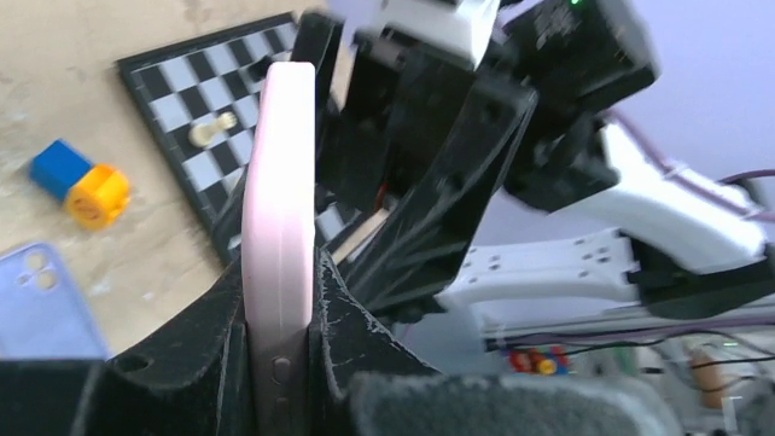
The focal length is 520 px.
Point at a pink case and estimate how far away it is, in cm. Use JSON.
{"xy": [279, 170], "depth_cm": 8.9}
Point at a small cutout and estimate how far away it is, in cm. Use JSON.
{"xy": [45, 278], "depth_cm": 43.5}
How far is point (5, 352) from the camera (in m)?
0.40
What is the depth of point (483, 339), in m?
0.92
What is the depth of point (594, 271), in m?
0.50
